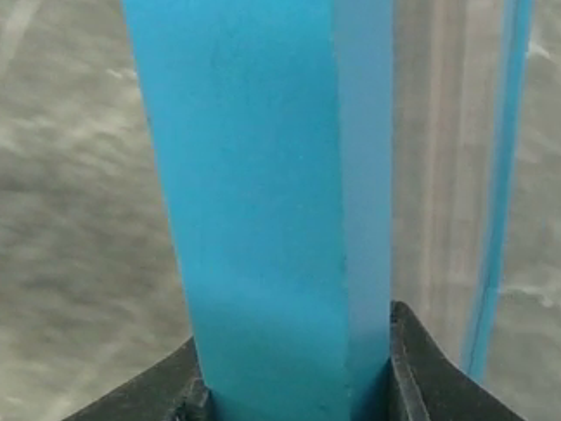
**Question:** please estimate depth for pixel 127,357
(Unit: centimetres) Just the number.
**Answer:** 46.4

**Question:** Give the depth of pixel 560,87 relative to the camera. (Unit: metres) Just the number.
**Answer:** 0.565

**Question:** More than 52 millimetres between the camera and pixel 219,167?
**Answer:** yes

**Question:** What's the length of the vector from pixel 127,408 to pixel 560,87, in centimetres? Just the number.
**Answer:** 54.4

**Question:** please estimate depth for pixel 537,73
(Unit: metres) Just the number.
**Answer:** 0.565

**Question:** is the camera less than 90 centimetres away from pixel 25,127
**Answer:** yes

